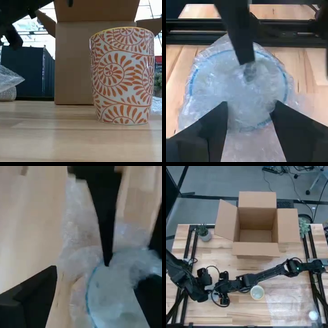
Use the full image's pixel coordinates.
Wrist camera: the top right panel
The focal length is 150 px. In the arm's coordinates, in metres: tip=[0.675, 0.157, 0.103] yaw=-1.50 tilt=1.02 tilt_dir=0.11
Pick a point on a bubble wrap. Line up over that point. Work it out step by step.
Bubble wrap: pixel (237, 97)
Where the gripper would land: (250, 106)
Offset right in the image ≈ -0.010 m
Offset up in the image ≈ 0.004 m
Image right, in the arm's axes = (cos(yaw), sin(yaw)) = (cos(-1.50), sin(-1.50)) = (0.071, -0.997)
Image up, in the arm's axes = (-sin(yaw), cos(yaw)) = (0.997, 0.071)
Move = offset right * image right + offset up * image up = -0.010 * (0.071, -0.997) + 0.004 * (0.997, 0.071) = (0.003, 0.010) m
Goal = tip + move = (0.675, 0.157) + (0.003, 0.010) = (0.678, 0.167) m
Length of the move = sqrt(0.003^2 + 0.010^2) = 0.010 m
Lined up already (within 0.02 m)? 0.010 < 0.02, so yes
